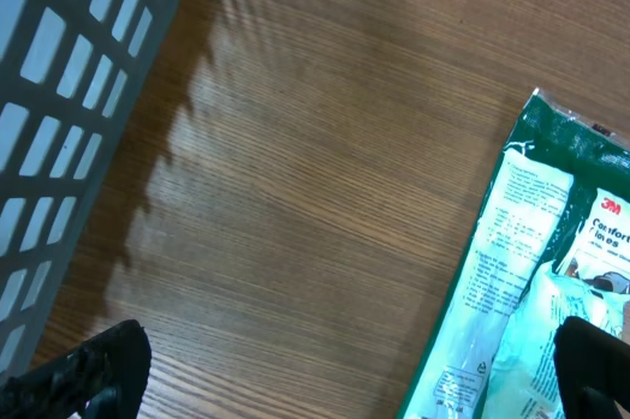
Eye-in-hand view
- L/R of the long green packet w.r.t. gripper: right
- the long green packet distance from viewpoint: 27.9 centimeters
